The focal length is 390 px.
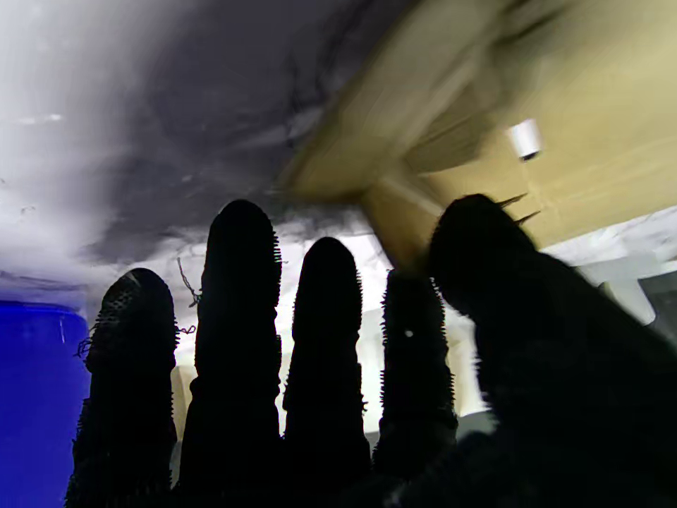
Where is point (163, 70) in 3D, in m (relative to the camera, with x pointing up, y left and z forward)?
(0.029, 0.027, 0.059)

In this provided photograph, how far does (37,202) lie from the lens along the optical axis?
8.1 centimetres

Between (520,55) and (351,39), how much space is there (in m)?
0.032

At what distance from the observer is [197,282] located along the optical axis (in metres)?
0.169

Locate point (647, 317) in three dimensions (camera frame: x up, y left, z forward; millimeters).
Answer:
(-130, -626, 829)

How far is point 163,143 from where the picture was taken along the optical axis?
75mm

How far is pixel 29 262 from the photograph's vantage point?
108mm

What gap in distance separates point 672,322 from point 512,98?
1016 millimetres

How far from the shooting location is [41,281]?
122mm

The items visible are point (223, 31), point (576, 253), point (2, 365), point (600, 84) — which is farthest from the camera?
point (576, 253)

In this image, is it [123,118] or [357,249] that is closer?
[123,118]

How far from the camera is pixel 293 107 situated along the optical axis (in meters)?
0.075

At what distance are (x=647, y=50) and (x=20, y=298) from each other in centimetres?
19.5

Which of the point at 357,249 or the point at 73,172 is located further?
the point at 357,249

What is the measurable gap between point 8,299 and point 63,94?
113 millimetres

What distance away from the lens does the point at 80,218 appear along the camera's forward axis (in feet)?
0.303

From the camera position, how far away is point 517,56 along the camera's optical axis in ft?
0.241

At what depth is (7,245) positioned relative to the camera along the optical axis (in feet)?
0.310

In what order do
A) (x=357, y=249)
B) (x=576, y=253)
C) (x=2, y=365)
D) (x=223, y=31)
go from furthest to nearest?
(x=576, y=253), (x=357, y=249), (x=2, y=365), (x=223, y=31)

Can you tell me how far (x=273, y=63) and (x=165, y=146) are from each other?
2.9 centimetres

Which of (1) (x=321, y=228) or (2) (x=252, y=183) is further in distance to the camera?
(1) (x=321, y=228)

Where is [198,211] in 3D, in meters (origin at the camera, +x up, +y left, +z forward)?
(0.012, 0.039, 0.105)
